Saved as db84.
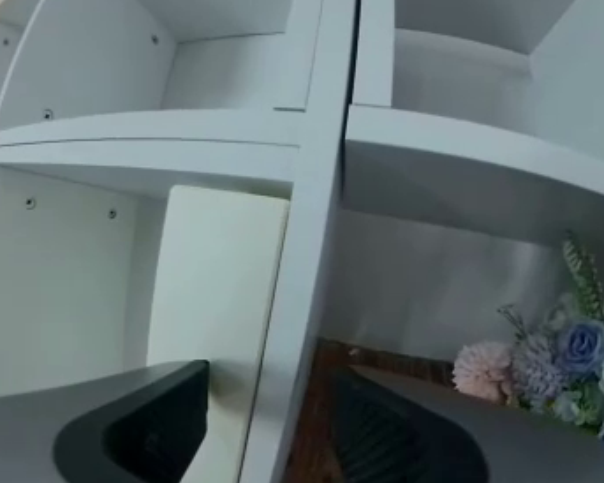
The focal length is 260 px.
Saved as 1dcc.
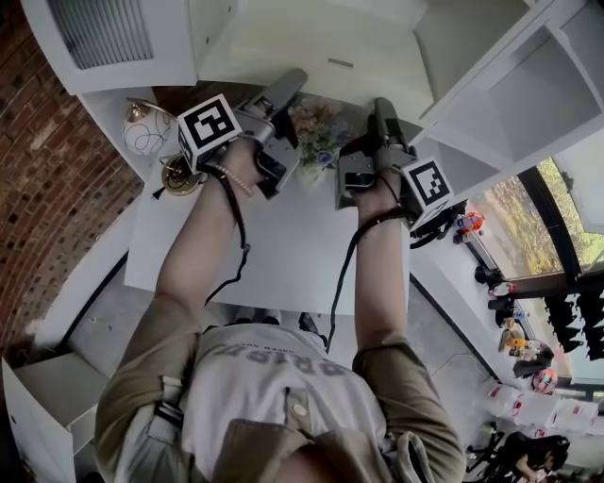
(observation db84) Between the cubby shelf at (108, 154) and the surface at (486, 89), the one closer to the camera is the cubby shelf at (108, 154).
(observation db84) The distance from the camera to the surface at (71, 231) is 26cm.
